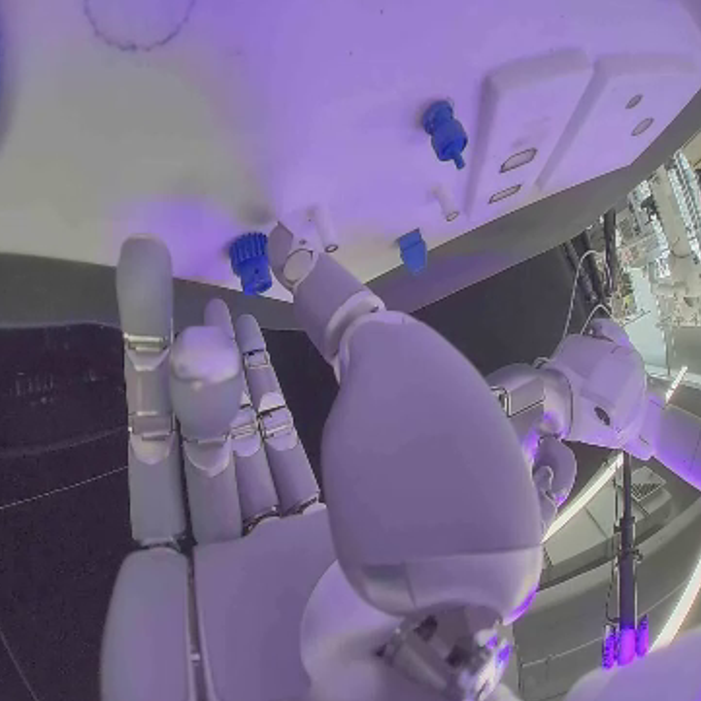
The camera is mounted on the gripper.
1. How much greater is the camera distance to the surface at <439, 245> than to the surface at <166, 216>?
about 16.4 centimeters
2. Which of these is closer to the viewer: the surface at <109, 255> or the surface at <408, 162>?
the surface at <109, 255>
3. Of the surface at <354, 255> and the surface at <340, 158>, which is a longer way from the camera?
the surface at <354, 255>
4. Estimate the distance from the camera to the surface at <210, 210>.
about 9.2 centimeters
5. The surface at <166, 216> to the surface at <340, 158>, how far?
about 7.3 centimeters
